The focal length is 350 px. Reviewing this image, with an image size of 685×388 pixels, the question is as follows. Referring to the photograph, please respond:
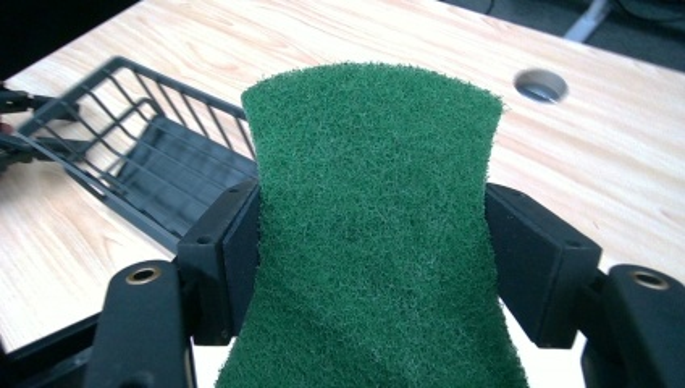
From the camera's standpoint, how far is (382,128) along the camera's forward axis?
83mm

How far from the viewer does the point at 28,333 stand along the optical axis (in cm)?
26.7

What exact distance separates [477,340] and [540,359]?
0.192 meters

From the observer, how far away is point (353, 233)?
81 mm

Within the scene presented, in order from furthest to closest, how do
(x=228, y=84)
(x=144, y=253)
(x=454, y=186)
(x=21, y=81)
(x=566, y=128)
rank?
(x=21, y=81) > (x=228, y=84) > (x=566, y=128) > (x=144, y=253) > (x=454, y=186)

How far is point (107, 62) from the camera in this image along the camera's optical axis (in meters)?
0.266

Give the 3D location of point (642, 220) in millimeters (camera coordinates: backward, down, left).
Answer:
(-270, 21, -232)

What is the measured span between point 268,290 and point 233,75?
37.6cm

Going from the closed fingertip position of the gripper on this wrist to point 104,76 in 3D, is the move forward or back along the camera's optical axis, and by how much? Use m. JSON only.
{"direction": "forward", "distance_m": 0.156}

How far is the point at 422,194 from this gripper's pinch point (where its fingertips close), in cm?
3.3

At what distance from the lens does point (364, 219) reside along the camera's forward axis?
0.081 metres

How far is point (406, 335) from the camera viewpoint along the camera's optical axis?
0.256 feet

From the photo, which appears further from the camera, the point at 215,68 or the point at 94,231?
the point at 215,68

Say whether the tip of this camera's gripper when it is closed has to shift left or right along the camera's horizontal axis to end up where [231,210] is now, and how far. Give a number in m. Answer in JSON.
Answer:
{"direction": "left", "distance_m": 0.033}

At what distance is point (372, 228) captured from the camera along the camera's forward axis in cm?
8.1

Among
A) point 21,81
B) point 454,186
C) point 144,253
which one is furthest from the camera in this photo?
point 21,81

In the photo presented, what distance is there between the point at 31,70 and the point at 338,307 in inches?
22.44

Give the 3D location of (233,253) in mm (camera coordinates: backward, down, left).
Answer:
(-71, 12, 22)

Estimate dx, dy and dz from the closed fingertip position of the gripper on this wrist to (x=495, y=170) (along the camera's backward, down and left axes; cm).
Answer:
(-19.3, -2.7, -12.4)

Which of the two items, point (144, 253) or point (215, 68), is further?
point (215, 68)

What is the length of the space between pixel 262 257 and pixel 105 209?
0.307 metres

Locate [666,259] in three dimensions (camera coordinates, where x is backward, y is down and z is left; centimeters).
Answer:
(-25.3, 4.8, -23.6)

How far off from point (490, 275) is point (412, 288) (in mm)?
19

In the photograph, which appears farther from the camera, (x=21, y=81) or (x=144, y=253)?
(x=21, y=81)

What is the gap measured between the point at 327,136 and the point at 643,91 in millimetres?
402

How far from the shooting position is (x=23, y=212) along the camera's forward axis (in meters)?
0.328

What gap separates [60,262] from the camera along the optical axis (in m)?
0.296
